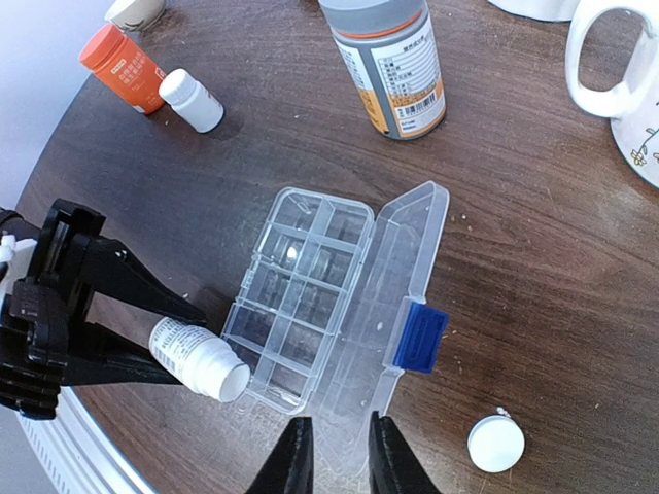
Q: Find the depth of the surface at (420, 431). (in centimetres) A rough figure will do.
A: 17 centimetres
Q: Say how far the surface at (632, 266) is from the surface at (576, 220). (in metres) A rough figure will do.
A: 0.05 metres
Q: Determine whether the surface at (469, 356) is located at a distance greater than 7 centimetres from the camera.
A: Yes
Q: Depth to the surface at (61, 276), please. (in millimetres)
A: 132 millimetres
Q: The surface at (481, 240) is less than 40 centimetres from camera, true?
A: Yes
